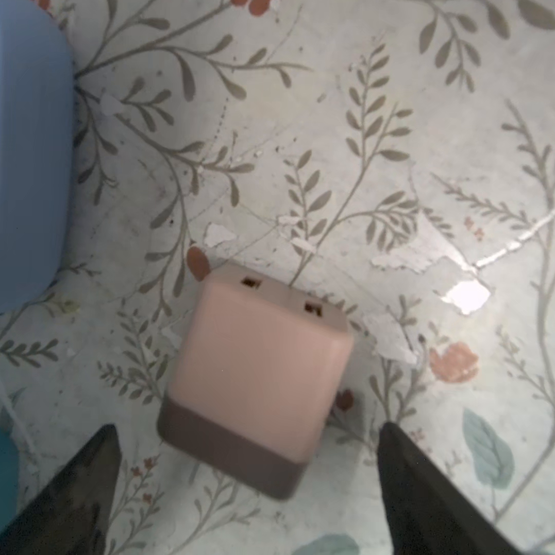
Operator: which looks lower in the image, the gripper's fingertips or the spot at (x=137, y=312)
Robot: The gripper's fingertips
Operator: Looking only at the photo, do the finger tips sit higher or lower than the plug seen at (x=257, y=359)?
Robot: Lower
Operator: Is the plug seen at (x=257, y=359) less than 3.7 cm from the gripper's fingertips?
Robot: Yes
